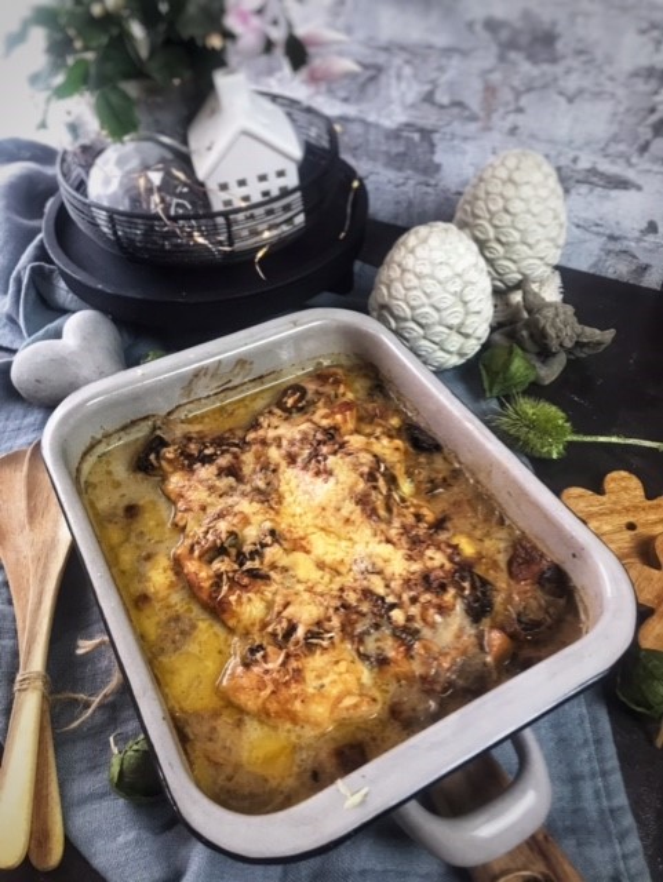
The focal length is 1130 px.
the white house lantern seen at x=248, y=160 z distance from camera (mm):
818
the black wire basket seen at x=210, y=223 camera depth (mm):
841
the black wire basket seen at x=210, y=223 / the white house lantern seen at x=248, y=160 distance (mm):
56
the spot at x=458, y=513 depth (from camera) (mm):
748
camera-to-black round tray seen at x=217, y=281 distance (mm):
877
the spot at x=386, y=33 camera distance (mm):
843
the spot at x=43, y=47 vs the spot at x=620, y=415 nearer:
spot at x=43, y=47
